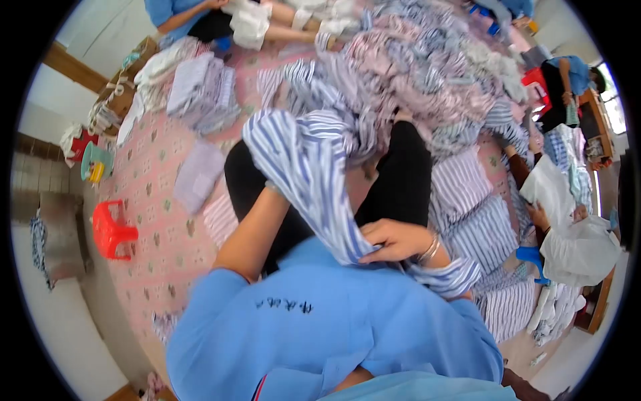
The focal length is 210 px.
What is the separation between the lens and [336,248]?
29.9 cm

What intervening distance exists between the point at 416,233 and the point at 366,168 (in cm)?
54.9

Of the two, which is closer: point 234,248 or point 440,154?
point 234,248

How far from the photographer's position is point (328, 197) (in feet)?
1.01

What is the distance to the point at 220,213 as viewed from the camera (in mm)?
799

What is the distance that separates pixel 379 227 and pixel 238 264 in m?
0.25

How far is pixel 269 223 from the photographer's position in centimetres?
35.8

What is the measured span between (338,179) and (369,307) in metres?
0.20

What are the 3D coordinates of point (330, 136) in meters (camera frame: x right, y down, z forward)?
(0.014, -0.118, 0.360)

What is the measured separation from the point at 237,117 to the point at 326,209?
2.598 ft

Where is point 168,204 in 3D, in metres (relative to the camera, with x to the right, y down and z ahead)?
(-0.797, 0.018, 0.835)

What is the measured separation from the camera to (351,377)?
14.7 cm

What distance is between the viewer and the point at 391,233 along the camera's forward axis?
0.976ft

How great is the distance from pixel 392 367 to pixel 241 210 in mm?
430

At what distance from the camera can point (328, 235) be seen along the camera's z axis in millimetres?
307

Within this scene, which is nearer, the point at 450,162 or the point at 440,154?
the point at 450,162

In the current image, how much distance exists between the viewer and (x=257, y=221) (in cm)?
35.0

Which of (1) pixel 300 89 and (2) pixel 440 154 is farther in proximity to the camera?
(2) pixel 440 154

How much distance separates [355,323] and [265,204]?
0.25 metres

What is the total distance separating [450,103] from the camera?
0.62 metres

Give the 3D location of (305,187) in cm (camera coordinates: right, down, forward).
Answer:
(-2.7, -2.1, 32.3)

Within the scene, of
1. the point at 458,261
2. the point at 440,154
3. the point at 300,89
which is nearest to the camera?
the point at 458,261

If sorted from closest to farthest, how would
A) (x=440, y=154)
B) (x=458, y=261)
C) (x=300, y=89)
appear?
(x=458, y=261), (x=300, y=89), (x=440, y=154)
